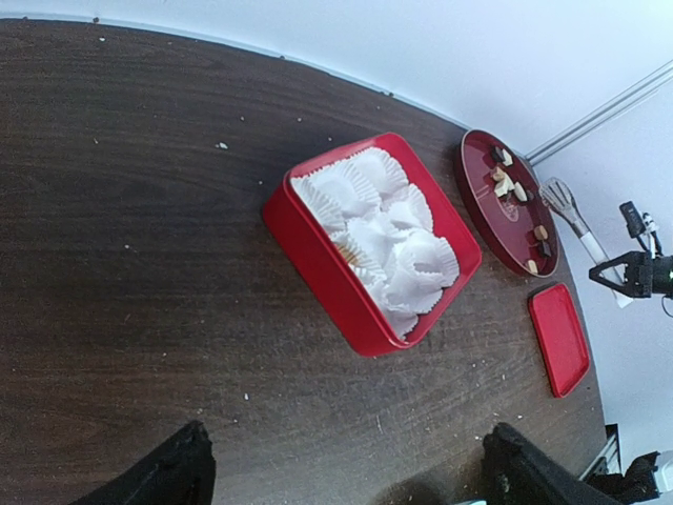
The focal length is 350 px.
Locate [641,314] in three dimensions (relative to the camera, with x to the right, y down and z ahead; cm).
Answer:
(65.1, 11.2, 58.7)

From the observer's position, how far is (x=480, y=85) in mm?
574

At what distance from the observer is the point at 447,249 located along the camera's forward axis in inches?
16.47

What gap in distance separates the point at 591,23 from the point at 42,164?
802 mm

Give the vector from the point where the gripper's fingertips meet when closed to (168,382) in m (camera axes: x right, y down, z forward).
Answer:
(-0.131, 0.035, 0.136)

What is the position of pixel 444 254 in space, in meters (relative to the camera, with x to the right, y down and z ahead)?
(0.119, -0.011, 0.416)

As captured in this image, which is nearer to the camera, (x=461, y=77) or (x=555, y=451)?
(x=555, y=451)

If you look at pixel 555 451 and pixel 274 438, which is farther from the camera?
pixel 555 451

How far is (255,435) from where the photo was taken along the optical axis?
0.817 ft

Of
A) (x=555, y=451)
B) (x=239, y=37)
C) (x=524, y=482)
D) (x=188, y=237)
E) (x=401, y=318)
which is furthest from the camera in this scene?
(x=555, y=451)

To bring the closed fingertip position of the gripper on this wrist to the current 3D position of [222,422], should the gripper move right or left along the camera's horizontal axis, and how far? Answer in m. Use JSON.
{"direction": "left", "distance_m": 0.094}

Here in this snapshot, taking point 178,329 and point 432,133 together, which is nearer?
point 178,329

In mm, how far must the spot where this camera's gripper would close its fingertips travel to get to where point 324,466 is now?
212

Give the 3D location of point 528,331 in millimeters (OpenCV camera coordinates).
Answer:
(290, 109, 505)

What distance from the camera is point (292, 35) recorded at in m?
0.425

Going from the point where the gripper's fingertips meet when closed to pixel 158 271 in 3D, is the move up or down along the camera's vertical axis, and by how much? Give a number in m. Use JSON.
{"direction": "up", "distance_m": 0.046}

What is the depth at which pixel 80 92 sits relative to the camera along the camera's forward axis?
256 millimetres

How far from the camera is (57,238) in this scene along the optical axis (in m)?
0.214

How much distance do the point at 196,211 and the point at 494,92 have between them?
592mm

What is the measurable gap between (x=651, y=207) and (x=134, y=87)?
3.094 ft

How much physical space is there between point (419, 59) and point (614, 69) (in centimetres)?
46.4

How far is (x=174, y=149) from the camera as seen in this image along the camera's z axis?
29.7 centimetres

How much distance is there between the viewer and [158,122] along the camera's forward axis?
0.296m

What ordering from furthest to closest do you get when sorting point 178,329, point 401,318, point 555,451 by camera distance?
1. point 555,451
2. point 401,318
3. point 178,329

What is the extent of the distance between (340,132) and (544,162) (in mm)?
663

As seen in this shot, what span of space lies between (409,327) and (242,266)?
16.4cm

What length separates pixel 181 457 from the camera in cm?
7.4
